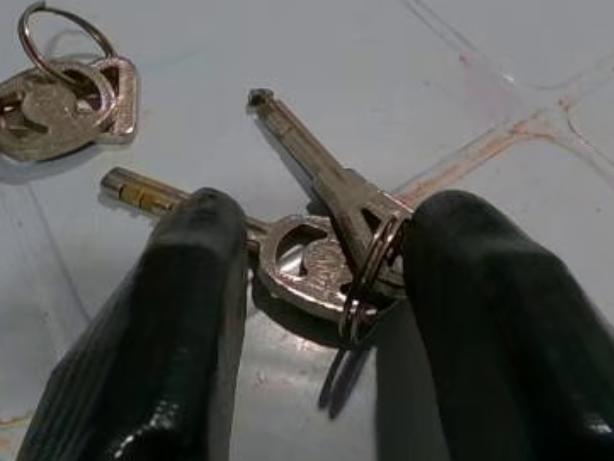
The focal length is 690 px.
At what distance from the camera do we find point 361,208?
121mm

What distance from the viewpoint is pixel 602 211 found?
0.452 feet

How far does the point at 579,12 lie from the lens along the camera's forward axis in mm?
184

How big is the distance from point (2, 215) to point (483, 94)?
4.06 inches

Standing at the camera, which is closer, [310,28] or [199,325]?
[199,325]

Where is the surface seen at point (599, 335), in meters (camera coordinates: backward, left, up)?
(-0.069, -0.028, -0.010)

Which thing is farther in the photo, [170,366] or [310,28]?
[310,28]

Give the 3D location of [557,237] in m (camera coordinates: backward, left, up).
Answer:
(-0.133, -0.047, -0.001)

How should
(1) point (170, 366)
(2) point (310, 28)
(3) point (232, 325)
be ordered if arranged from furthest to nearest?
(2) point (310, 28), (3) point (232, 325), (1) point (170, 366)

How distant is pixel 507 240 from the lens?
0.088m

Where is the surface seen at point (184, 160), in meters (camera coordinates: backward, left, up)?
(-0.131, 0.023, 0.013)

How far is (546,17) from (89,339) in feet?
0.498

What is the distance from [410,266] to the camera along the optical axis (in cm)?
11.1

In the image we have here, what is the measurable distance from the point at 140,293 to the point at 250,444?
0.034 m

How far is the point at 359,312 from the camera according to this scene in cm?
11.1

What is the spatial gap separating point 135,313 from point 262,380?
0.039 m

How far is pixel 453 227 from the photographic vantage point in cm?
9.6

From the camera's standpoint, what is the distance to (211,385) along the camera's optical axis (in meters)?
0.068

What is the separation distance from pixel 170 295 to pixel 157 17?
0.106m

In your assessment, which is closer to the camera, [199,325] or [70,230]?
[199,325]

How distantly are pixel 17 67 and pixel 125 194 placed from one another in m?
0.046

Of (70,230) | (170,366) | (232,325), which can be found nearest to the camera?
(170,366)

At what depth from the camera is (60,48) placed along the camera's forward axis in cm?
14.9
